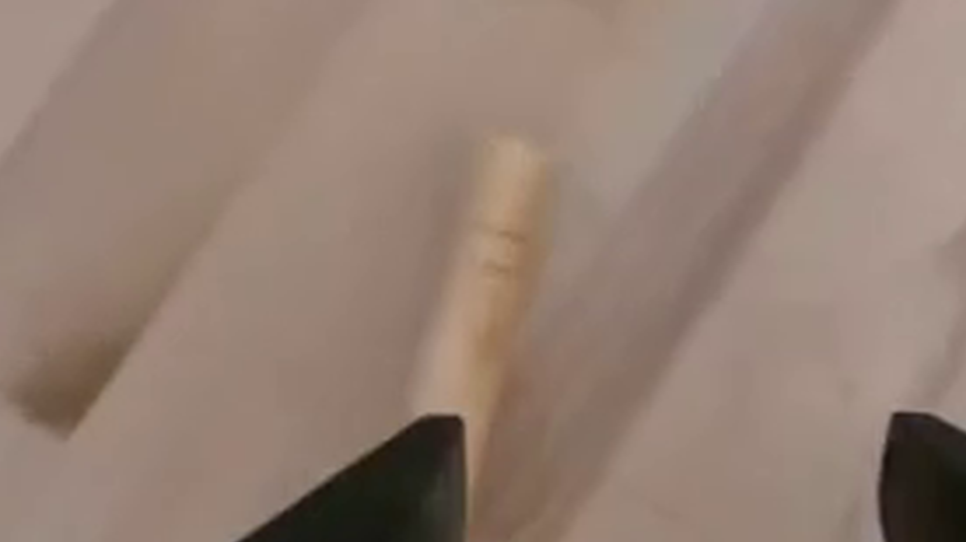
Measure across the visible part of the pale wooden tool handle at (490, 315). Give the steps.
Real span ≈ 1.8 cm
Edge pixels: (440, 301), (521, 325)
Apparent span = √((521 − 440)² + (325 − 301)²) = 84 px
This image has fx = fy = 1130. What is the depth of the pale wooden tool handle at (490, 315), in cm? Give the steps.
Distance from the camera = focal length × real span / apparent span = 1130 × 1.8 / 84 = 24.2 cm
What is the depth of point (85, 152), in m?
0.240
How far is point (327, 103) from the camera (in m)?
0.239
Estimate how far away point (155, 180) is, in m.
0.238
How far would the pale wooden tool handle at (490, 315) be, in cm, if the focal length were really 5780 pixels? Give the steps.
Distance from the camera = focal length × real span / apparent span = 5780 × 1.8 / 84 = 123.9 cm
